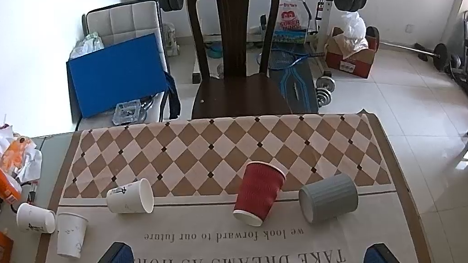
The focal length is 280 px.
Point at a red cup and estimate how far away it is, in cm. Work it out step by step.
Location: (261, 186)
Opposite edges: (240, 185), (274, 202)
Size in pixels = sqrt((274 - 240)^2 + (202 - 185)^2) = 38 px
True size ≈ 7.4 cm
Depth = focal length * true size / size in pixels = 280 * 7.4 / 38 = 54.5 cm
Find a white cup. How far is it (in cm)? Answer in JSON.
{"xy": [135, 198], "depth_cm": 52.9}
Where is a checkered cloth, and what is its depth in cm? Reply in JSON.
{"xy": [198, 157], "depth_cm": 66.7}
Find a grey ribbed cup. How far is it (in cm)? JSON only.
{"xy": [329, 198], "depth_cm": 51.5}
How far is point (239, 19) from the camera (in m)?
1.156
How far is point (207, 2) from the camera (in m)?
1.933
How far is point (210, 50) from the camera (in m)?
2.123
